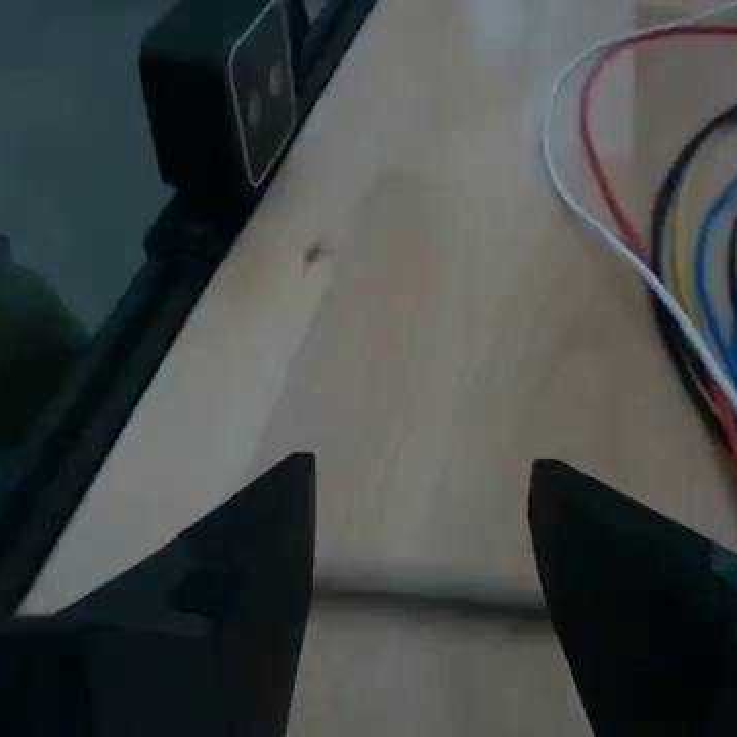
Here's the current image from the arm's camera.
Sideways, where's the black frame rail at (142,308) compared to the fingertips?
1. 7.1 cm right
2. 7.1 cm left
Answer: 2.
